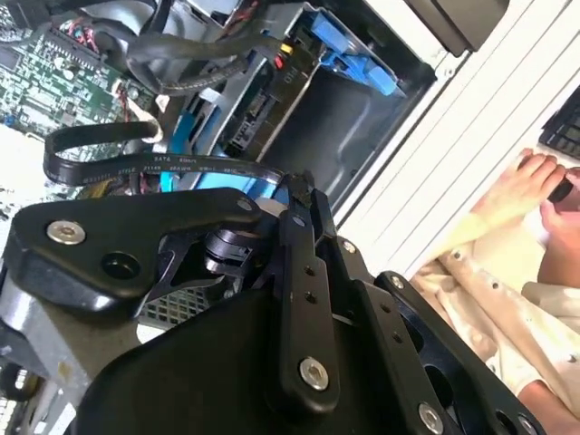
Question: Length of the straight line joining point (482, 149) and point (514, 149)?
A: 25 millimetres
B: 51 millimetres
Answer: B

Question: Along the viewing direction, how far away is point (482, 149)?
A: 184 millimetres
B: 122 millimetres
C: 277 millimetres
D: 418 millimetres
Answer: D

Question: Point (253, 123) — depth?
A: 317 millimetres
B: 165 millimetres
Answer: B

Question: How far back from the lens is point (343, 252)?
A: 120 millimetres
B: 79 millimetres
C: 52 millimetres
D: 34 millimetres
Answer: A

